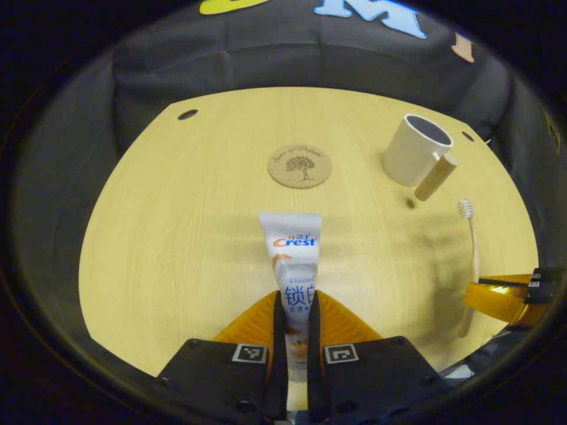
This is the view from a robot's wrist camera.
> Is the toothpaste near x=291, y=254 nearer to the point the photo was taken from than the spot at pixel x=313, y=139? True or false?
true
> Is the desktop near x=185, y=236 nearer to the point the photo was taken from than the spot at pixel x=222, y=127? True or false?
true
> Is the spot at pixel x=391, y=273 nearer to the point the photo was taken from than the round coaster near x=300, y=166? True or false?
true
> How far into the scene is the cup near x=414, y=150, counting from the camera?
It's about 19.2 centimeters away.
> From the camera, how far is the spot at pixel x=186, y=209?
The spot at pixel x=186, y=209 sits about 23.3 centimeters away.
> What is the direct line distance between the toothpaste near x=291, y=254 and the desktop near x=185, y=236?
16.2 centimeters
